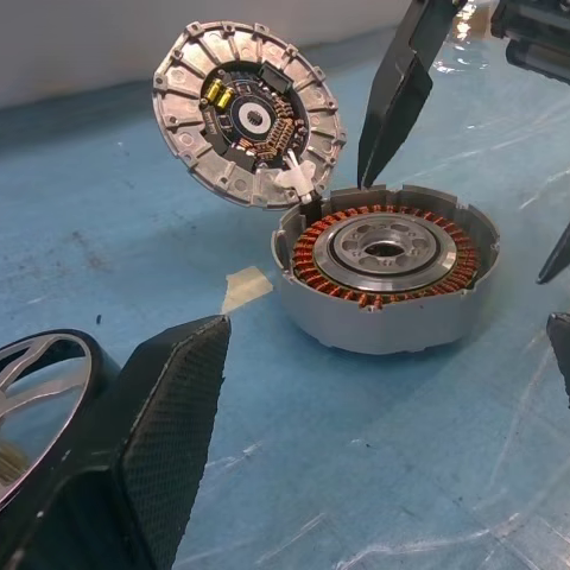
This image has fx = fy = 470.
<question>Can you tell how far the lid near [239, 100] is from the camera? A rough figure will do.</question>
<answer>8 in</answer>
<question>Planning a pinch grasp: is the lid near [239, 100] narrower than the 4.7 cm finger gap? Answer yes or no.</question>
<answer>no</answer>
